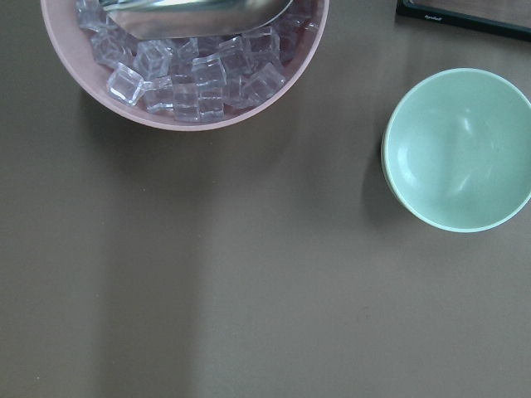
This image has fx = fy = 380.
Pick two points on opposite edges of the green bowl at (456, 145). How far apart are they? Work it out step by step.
True size ≈ 13.4 cm
Opposite edges: (456, 69), (456, 231)
Size in pixels = 231 − 69 = 162 px
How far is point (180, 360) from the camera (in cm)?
36.2
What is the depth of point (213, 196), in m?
0.363
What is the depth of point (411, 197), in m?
0.348
